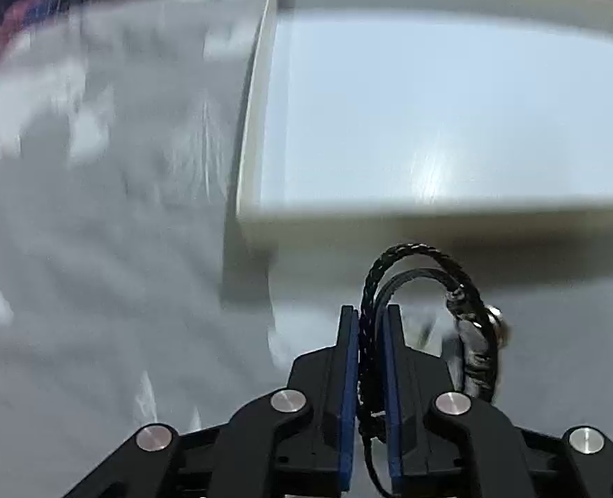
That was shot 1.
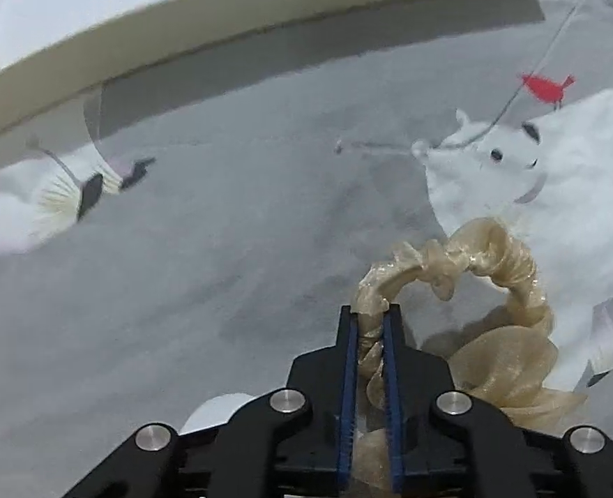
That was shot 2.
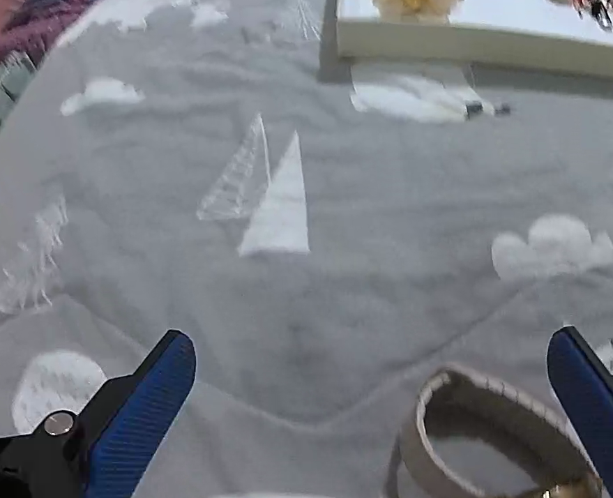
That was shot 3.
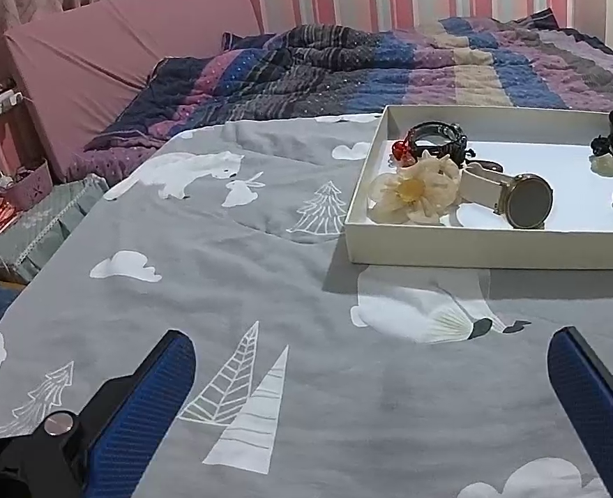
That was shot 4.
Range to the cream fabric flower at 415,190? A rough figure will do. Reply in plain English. Looks like 33 centimeters.
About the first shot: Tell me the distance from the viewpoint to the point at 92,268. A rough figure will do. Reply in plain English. Looks like 21 centimeters.
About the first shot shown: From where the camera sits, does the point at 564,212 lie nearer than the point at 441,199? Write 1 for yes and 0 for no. 1
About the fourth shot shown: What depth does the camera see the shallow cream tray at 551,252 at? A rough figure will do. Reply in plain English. That's 25 centimeters.
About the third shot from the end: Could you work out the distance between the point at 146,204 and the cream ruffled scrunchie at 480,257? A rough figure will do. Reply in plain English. I get 12 centimeters.
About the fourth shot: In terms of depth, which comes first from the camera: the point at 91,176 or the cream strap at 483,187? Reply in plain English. The closer one is the cream strap at 483,187.
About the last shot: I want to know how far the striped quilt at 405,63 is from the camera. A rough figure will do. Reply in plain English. Around 153 centimeters.
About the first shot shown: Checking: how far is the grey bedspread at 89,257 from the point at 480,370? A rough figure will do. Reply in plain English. Looks like 20 centimeters.
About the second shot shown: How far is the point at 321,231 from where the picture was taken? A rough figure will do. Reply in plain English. The depth is 15 centimeters.
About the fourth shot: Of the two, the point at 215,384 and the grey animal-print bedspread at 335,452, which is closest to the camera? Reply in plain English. The grey animal-print bedspread at 335,452 is closer.
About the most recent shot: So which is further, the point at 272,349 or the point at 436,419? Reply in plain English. The point at 272,349, I'd say.
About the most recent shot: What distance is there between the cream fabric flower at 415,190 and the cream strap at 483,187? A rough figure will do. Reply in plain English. I'd say 5 centimeters.
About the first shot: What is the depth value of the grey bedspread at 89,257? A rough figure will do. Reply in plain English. That's 21 centimeters.
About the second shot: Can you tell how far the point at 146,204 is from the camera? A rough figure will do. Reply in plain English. Looks like 15 centimeters.
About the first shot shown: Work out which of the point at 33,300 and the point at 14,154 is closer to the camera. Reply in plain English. The point at 33,300 is closer.
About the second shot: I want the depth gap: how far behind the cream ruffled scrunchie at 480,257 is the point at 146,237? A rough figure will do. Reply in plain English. Looks like 4 centimeters.
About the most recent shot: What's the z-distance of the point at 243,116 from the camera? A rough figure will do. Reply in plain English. Estimated at 129 centimeters.
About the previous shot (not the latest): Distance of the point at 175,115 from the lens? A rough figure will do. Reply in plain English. That's 27 centimeters.
